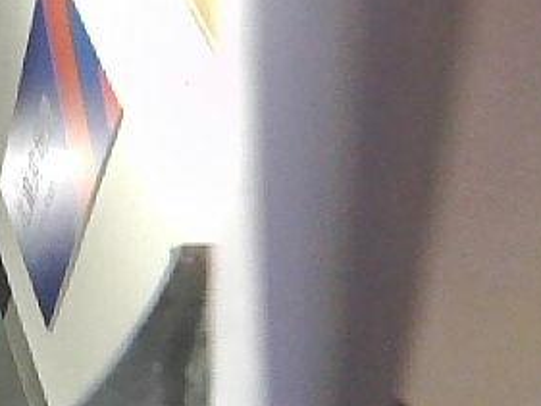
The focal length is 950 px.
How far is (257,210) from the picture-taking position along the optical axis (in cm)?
19.8

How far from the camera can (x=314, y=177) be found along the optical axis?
152mm

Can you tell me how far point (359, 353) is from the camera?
211 mm

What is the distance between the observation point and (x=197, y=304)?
0.099 m

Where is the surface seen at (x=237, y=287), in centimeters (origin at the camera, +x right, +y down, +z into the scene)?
(-0.4, 0.9, 10.8)

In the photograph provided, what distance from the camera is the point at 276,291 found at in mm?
103

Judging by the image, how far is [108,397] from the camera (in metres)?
0.083

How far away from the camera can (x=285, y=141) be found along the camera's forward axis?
0.720 ft

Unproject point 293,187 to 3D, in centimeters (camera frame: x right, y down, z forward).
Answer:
(0.4, -0.3, 17.3)

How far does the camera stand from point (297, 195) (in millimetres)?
168

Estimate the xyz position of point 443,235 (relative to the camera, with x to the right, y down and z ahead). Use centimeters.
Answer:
(10.4, 1.9, 58.1)

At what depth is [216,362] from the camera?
0.090 metres
